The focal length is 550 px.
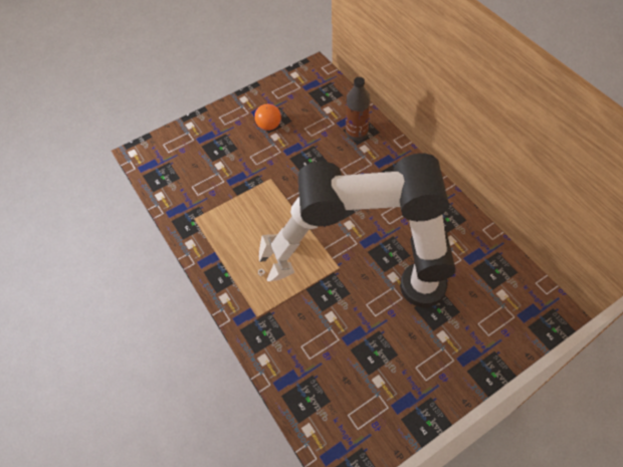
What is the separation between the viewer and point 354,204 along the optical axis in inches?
41.10

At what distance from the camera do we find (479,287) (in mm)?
1400

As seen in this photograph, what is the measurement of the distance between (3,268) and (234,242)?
1581mm

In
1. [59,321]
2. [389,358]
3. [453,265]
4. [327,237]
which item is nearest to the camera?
[453,265]

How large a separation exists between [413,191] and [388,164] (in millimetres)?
652

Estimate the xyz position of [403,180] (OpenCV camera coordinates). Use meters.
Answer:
(0.170, -0.098, 1.011)

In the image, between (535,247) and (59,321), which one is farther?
(59,321)

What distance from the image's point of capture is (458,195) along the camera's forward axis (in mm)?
1554

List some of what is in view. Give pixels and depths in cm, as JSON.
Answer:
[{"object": "bottle", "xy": [358, 110], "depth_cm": 156.7}]

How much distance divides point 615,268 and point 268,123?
101.3cm

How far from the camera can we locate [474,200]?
163.8cm

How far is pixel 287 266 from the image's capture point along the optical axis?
3.954 feet

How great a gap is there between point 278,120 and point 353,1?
1.397 feet

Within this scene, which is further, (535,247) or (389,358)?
(535,247)

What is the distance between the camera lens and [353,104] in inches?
61.12

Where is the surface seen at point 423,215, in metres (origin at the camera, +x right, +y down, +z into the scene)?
(0.211, -0.034, 1.027)

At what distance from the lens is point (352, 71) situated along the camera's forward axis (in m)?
1.894

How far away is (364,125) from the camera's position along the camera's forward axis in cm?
162.4
